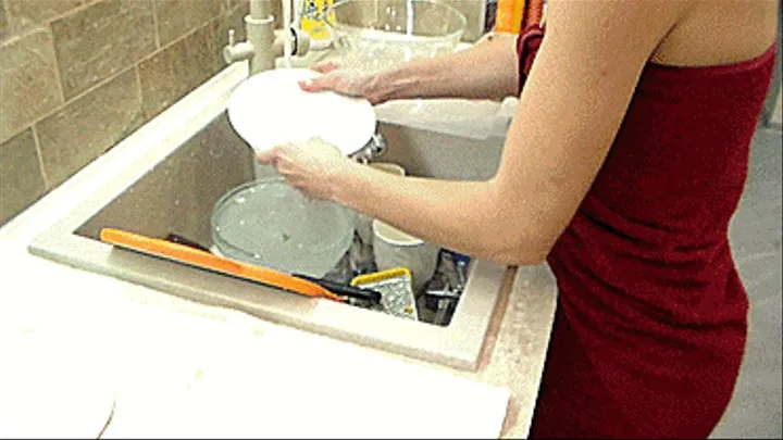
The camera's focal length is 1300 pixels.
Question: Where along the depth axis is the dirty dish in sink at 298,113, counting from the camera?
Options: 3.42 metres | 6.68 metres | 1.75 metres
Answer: 1.75 metres

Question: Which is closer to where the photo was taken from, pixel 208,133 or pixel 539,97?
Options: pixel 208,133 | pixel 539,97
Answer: pixel 539,97

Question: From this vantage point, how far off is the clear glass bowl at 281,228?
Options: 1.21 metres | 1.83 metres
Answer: 1.83 metres

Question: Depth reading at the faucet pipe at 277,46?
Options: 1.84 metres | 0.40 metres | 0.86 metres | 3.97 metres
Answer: 1.84 metres

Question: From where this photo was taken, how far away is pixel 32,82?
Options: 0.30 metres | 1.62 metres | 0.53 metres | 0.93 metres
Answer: 1.62 metres

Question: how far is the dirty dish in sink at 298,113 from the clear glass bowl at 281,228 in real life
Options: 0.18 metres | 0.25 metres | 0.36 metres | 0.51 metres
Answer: 0.18 metres

